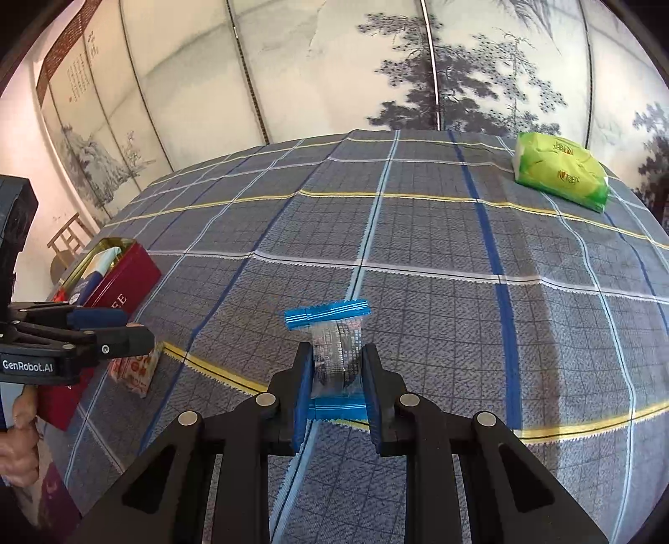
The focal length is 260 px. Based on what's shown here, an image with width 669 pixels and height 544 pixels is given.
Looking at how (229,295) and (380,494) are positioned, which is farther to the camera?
(229,295)

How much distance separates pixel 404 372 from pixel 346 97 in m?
0.660

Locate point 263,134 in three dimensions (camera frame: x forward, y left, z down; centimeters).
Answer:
(66.7, 22.1, -45.6)

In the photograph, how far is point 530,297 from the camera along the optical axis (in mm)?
141

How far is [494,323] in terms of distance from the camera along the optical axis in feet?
0.447

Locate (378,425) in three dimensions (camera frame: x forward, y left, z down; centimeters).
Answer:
(7.0, -1.3, 4.4)

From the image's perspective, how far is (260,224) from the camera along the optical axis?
0.873ft

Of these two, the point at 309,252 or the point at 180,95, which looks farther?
the point at 180,95

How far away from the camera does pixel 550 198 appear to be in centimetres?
21.2

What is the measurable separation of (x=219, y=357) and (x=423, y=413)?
0.138m

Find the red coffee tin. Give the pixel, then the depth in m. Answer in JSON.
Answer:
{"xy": [125, 282], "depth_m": 0.199}

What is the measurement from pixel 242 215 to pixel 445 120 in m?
0.542

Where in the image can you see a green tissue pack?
(560, 171)

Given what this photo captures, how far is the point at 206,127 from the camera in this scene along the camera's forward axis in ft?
2.215

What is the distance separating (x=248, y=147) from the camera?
71.2 centimetres

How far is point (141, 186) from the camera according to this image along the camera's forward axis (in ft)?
3.380

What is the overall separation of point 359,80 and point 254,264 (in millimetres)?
570

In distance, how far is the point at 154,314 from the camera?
0.202 m

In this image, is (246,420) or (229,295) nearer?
(246,420)

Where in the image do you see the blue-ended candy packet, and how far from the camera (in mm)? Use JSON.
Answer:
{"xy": [332, 356], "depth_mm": 110}
